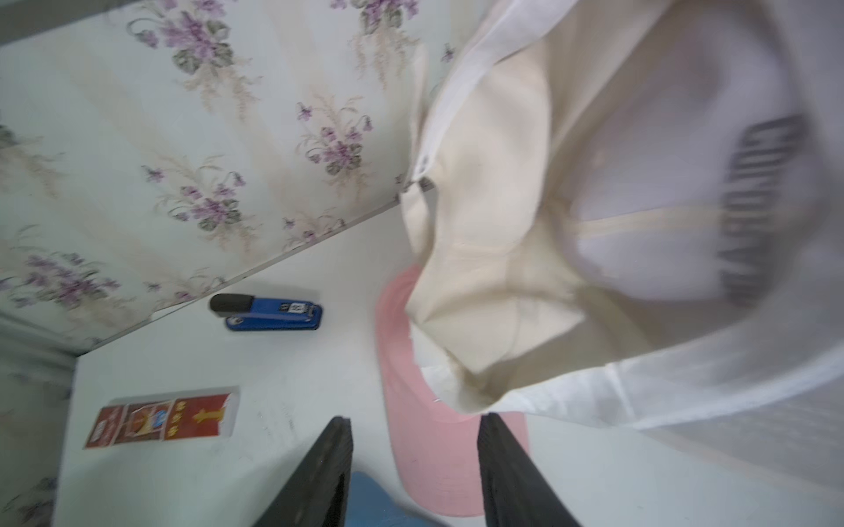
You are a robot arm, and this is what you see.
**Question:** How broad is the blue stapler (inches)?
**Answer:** 2.1 in

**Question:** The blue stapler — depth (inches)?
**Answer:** 16.7 in

